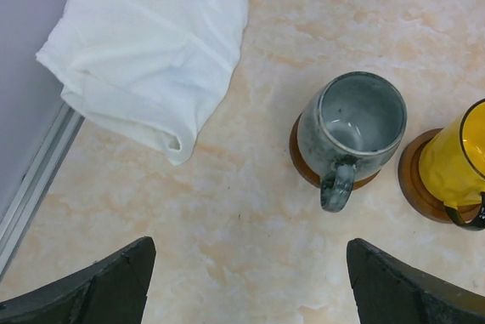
Give me the range from the camera to the grey cup at (351,127).
36.3 cm

What does the grey cup at (351,127) measure across?
10.3 cm

Along the viewing direction, how far away is the yellow cup at (468,163)?
28.1 cm

Estimate how far the grey cup at (351,127) lies from the yellow cup at (468,163) in the physical scene.
12.2 cm

